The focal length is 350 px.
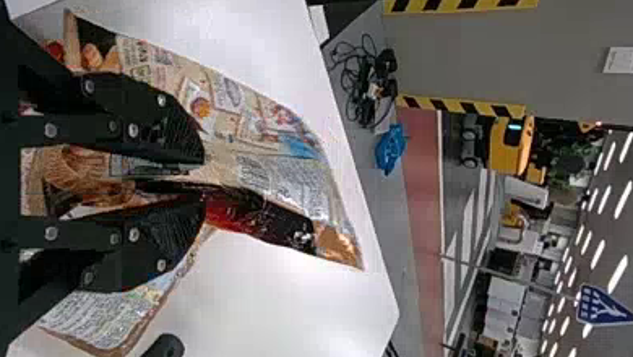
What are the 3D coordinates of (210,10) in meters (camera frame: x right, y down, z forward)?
(-0.103, -0.162, 0.339)

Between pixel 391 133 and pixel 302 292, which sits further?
pixel 391 133

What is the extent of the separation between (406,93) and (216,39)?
6.958 feet

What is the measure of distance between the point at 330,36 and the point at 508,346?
30.162 feet

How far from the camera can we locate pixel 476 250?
717.9 centimetres

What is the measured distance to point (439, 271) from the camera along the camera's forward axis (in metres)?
4.85

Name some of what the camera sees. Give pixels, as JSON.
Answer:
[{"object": "folded snack bag", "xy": [258, 161]}]

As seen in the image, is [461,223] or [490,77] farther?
[461,223]

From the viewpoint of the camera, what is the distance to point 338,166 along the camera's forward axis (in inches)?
24.30

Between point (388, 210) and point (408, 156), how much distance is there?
49.0cm

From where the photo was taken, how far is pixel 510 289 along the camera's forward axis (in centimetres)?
802.5

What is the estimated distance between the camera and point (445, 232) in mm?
4699

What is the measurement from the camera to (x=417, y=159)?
3186 millimetres

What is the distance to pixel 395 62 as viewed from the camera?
7.047 feet

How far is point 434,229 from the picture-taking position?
4.17m

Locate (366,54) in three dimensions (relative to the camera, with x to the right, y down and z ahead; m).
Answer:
(0.282, -0.709, 2.012)

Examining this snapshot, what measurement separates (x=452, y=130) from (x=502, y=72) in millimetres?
2111

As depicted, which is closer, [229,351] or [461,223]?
[229,351]
